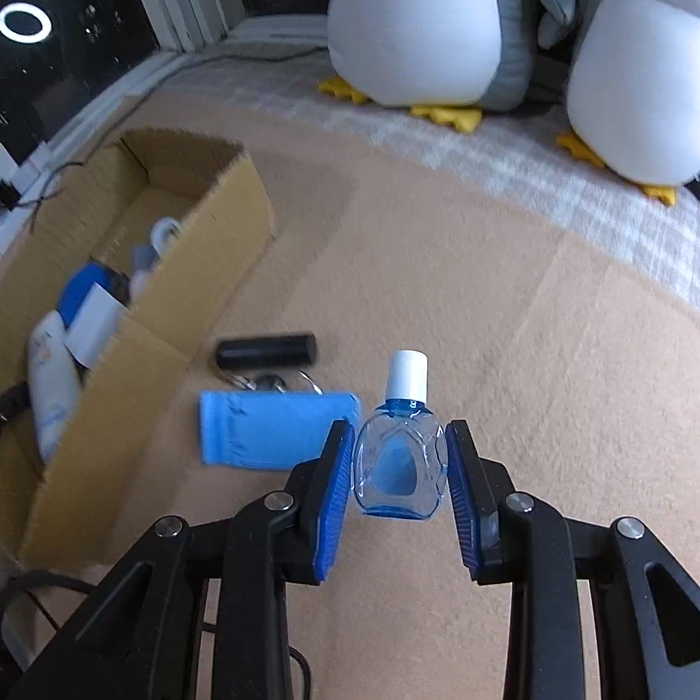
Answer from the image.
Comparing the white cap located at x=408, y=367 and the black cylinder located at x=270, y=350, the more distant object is the black cylinder.
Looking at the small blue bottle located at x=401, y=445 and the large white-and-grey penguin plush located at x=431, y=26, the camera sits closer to the small blue bottle.
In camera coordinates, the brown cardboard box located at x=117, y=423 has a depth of 14 cm.
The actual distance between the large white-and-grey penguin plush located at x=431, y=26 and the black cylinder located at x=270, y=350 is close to 23 cm.
